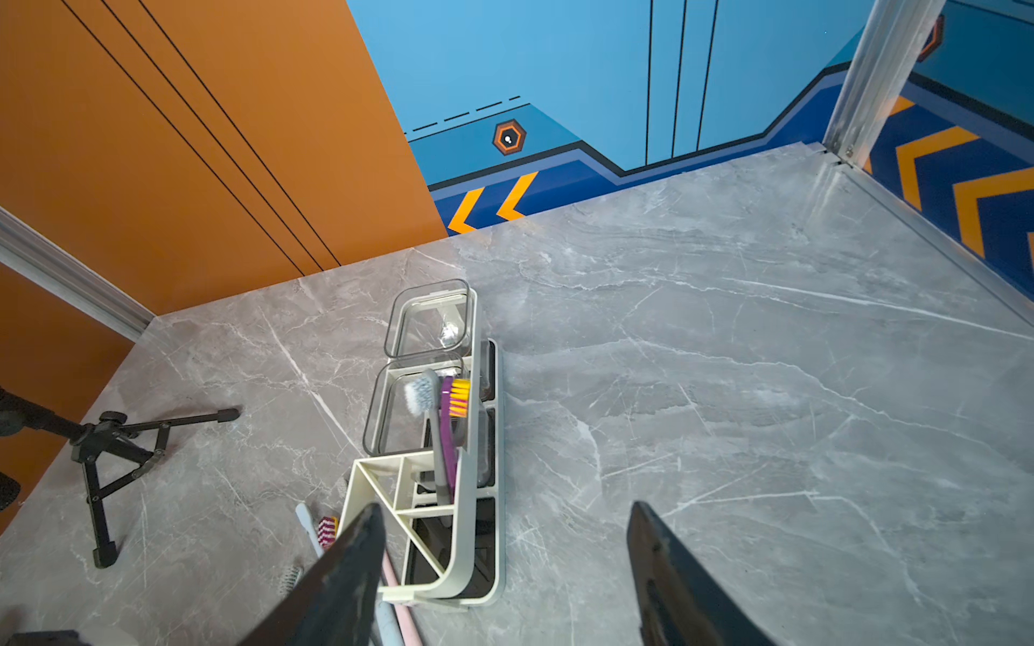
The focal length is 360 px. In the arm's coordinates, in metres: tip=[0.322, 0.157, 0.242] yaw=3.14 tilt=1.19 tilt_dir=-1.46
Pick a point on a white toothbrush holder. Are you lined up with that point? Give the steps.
White toothbrush holder: pixel (473, 504)
Where the gripper would land, going straight down: (594, 603)
Error right in the picture: about -0.062 m
Error up in the picture: about 0.043 m
Picture right, in the arm's axes = (cos(yaw), sin(yaw)) = (cos(3.14), sin(3.14)) = (-1.000, 0.002)
Picture up, in the arm's axes = (-sin(yaw), cos(yaw)) = (-0.002, -1.000)
Move = error right * picture right + error up * picture up = -0.062 * (-1.000, 0.002) + 0.043 * (-0.002, -1.000) = (0.062, -0.043) m
Goal = tip + move = (0.322, 0.157) + (0.062, -0.043) = (0.384, 0.114) m
Length of the move = sqrt(0.062^2 + (-0.043)^2) = 0.075 m
Lined up (within 0.02 m)? 0.075 >= 0.02, so no
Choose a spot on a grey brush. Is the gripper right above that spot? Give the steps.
Grey brush: pixel (434, 413)
Where the gripper would land, going straight down: (594, 603)
Error right in the picture: about -0.058 m
Error up in the picture: about 0.066 m
Picture right, in the arm's axes = (cos(yaw), sin(yaw)) = (cos(3.14), sin(3.14)) = (-1.000, 0.002)
Picture up, in the arm's axes = (-sin(yaw), cos(yaw)) = (-0.002, -1.000)
Move = error right * picture right + error up * picture up = -0.058 * (-1.000, 0.002) + 0.066 * (-0.002, -1.000) = (0.058, -0.066) m
Goal = tip + move = (0.322, 0.157) + (0.058, -0.066) = (0.380, 0.091) m
Length of the move = sqrt(0.058^2 + (-0.066)^2) = 0.088 m
Lined up (within 0.02 m)? 0.088 >= 0.02, so no
